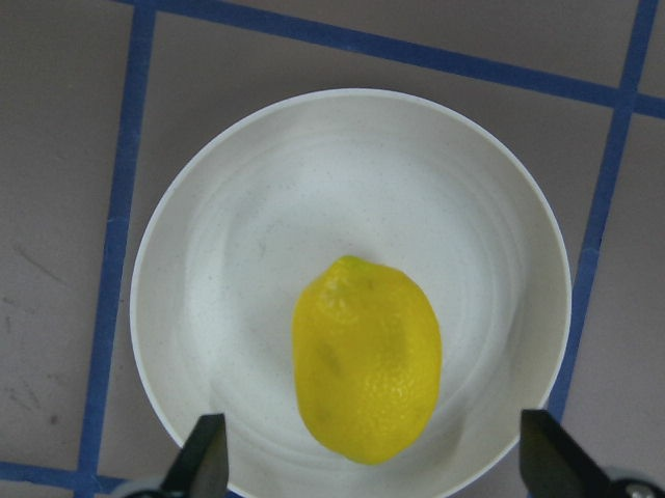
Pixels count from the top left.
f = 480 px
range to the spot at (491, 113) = 23.3 cm
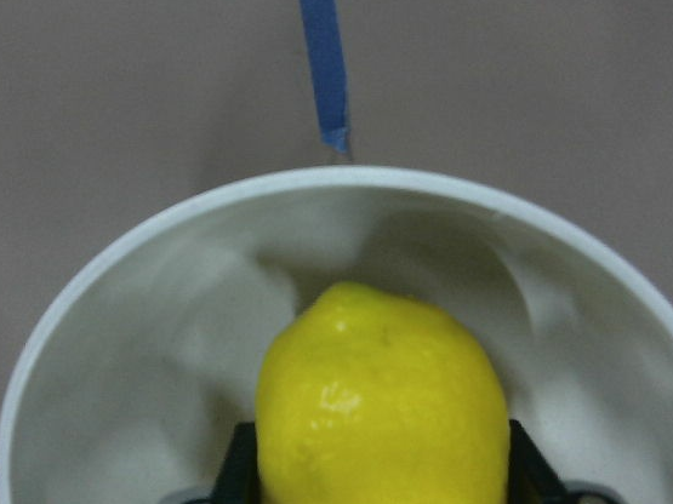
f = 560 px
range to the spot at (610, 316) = 14.1 cm
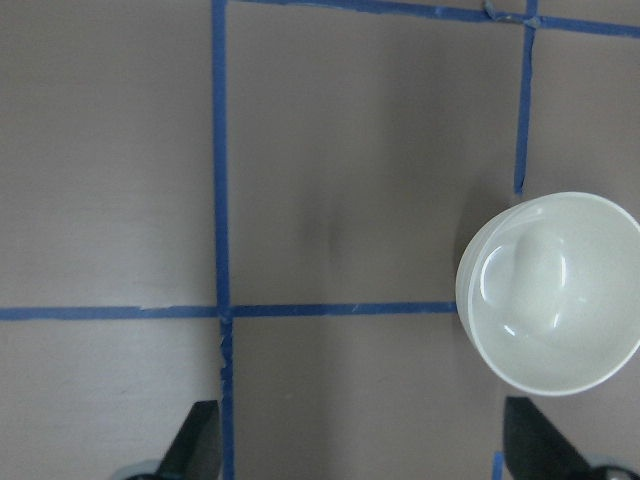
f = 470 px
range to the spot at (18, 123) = 32.7 cm
